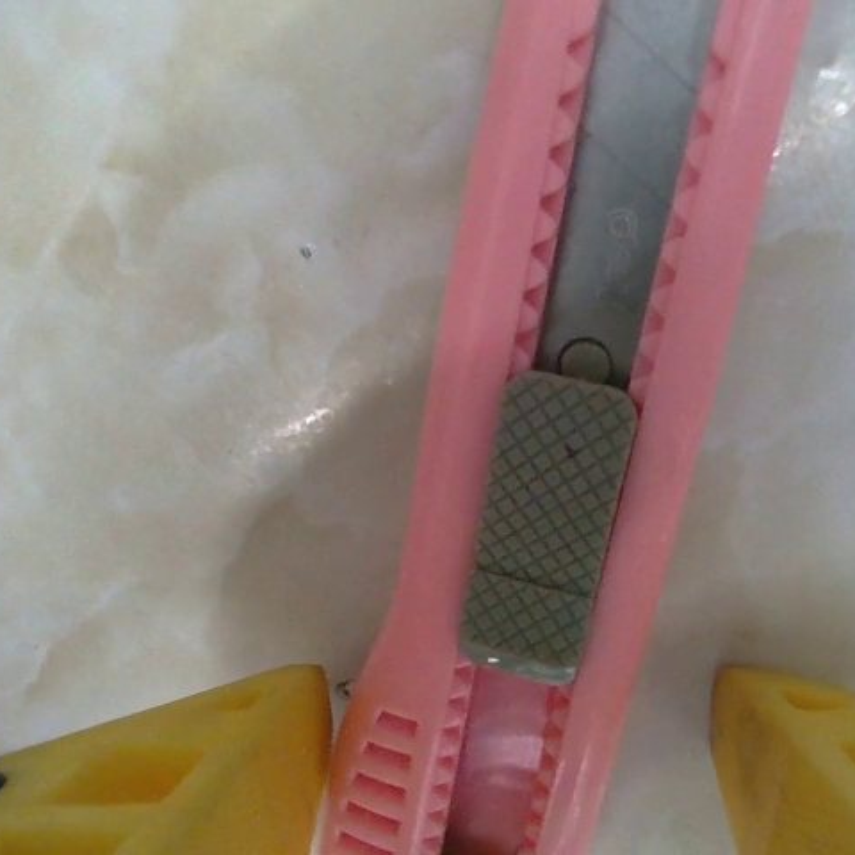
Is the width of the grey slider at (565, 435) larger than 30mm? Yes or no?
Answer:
No
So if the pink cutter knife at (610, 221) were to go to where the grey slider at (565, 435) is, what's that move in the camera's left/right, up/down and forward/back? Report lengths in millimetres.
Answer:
left by 5, down by 23, back by 4
